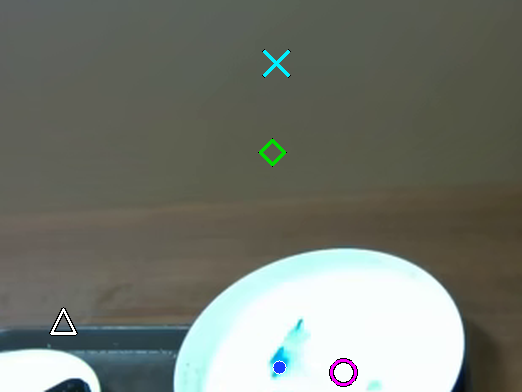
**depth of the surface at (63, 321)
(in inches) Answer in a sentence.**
It's about 19.9 in away.

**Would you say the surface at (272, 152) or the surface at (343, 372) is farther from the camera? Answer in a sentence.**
It's the surface at (272, 152).

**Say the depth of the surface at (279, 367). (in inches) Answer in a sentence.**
Its depth is about 14.1 in.

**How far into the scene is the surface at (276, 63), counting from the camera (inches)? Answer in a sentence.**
It's about 23.3 in away.

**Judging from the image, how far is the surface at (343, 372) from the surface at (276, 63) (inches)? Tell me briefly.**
Straight line: 14.1 in.

